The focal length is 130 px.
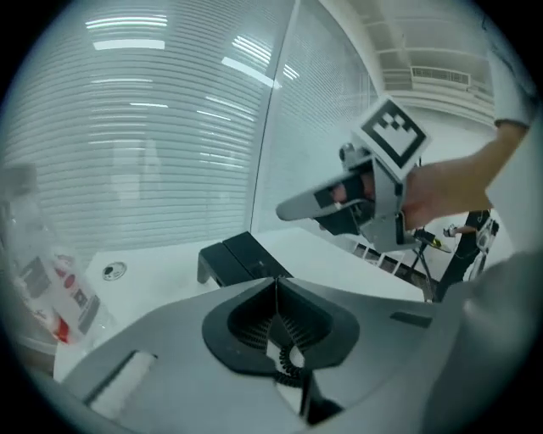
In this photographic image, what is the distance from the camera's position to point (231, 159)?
398 mm

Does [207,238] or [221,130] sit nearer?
[221,130]

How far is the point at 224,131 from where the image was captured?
1.140 ft

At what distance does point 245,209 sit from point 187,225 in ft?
0.715

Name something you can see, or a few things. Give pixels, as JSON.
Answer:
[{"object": "coiled cord", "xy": [286, 360]}]

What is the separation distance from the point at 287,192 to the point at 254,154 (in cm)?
23.3

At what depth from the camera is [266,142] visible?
0.399 m

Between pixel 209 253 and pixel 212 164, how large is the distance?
0.295 m

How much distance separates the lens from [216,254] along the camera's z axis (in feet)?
0.647

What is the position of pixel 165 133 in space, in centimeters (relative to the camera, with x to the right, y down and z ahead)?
(-28.6, -22.3, 24.5)

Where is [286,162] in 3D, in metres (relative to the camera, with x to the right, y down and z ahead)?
(0.061, -0.238, 0.528)

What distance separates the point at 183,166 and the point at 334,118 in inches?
33.08

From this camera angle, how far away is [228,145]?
373 millimetres

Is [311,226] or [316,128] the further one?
[311,226]

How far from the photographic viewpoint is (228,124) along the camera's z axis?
0.345 metres

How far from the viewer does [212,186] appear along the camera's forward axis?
1.276 feet

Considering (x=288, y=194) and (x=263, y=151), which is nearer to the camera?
(x=263, y=151)

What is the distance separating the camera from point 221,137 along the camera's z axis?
1.151ft
